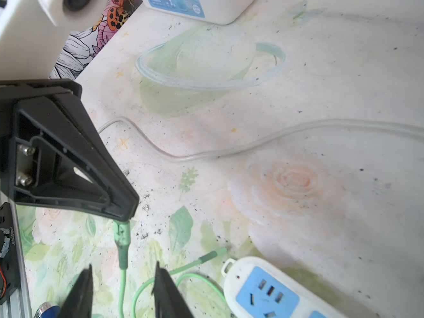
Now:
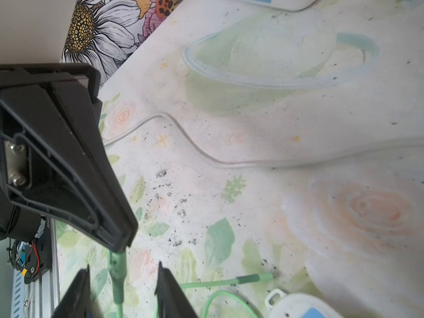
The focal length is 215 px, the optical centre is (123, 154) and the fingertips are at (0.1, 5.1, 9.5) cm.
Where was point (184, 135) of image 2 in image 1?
[142, 136]
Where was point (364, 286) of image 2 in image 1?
[291, 242]
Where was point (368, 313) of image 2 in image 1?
[296, 263]
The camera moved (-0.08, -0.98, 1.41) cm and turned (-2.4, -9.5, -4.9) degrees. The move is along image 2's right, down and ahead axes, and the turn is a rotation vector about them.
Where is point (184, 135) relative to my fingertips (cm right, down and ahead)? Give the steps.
Same point in image 1: (142, 136)
Lens distortion: small
Corrected for the turn = (142, 136) rotated by (2.4, 9.5, 4.9) degrees = (181, 130)
Shift in y = 130 − 135 = -5 px, too small to triangulate
Estimated depth ≈ 33.6 cm
Right of the camera ≈ 9.5 cm
Down from the camera ≈ -2.7 cm
Offset = (right, down, depth) − fingertips = (9.5, -2.7, 33.6) − (0.1, 5.1, 9.5) = (9.4, -7.8, 24.1) cm
Between the fingers? no
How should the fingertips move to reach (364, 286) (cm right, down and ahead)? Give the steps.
Same point in image 1: (291, 242)
Lens distortion: small, but non-square pixels can throw off triangulation
Estimated depth ≈ 16.7 cm
Right of the camera ≈ 18.8 cm
Down from the camera ≈ 9.5 cm
Offset = (right, down, depth) − fingertips = (18.8, 9.5, 16.7) − (0.1, 5.1, 9.5) = (18.7, 4.4, 7.2) cm
Between the fingers? no
